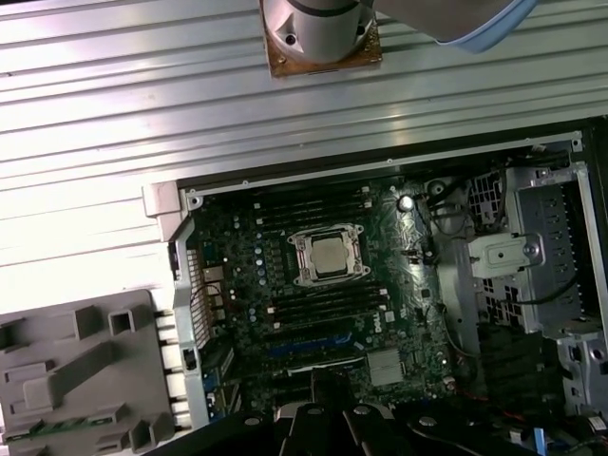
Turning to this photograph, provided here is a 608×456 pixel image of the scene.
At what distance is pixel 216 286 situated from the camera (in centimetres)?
47.0

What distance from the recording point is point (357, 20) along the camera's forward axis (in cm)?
47.0

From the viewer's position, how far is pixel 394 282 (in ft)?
1.657

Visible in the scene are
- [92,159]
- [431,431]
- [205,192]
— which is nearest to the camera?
[431,431]

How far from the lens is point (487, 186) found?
46.8 cm

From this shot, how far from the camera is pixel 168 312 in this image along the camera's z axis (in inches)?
20.27

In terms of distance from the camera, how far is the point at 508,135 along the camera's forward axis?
0.362 meters

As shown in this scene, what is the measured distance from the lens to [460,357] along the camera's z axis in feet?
1.657

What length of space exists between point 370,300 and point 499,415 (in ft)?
0.680

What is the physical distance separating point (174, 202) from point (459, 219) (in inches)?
14.96

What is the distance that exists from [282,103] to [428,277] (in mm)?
313

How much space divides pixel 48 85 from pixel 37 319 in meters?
0.324

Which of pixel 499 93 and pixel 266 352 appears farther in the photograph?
pixel 499 93

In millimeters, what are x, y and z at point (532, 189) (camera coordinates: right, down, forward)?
(265, -50, 430)

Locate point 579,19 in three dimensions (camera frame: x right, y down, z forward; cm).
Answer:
(40.0, -30.9, 54.0)

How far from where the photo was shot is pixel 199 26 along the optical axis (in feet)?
1.715

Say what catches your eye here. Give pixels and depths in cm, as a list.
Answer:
- grey fixture block (77, 381): 42.0 cm
- cpu cover (302, 273): 49.7 cm

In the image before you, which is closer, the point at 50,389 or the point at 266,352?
the point at 50,389
